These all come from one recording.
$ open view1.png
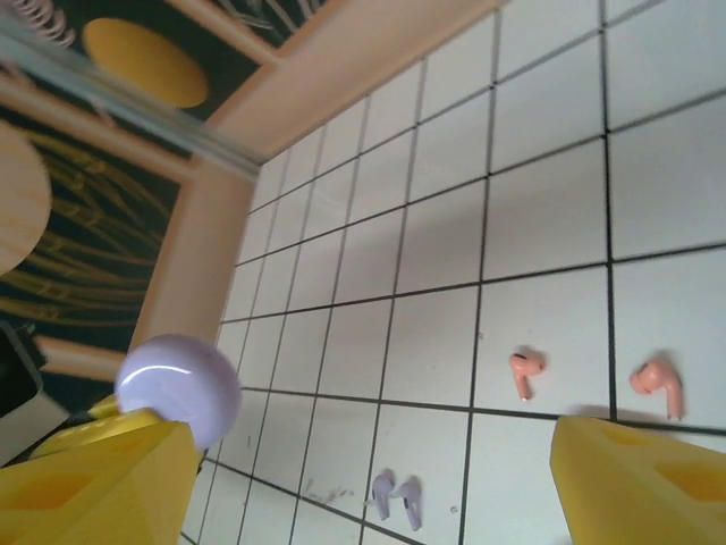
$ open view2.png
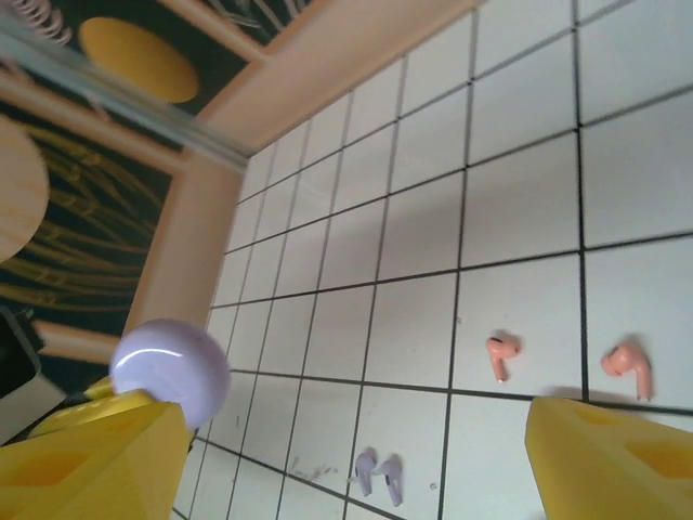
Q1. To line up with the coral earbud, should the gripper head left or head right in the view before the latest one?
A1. right

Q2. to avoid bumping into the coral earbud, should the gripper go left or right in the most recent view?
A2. left

